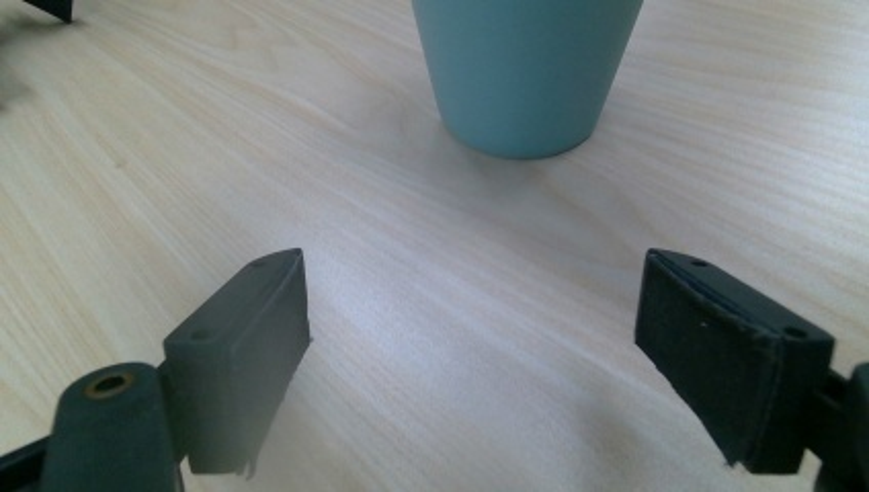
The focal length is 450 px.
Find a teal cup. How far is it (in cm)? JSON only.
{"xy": [523, 56], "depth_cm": 13.8}
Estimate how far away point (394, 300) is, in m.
0.15
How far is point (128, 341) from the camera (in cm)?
15.2
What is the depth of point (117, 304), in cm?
16.1
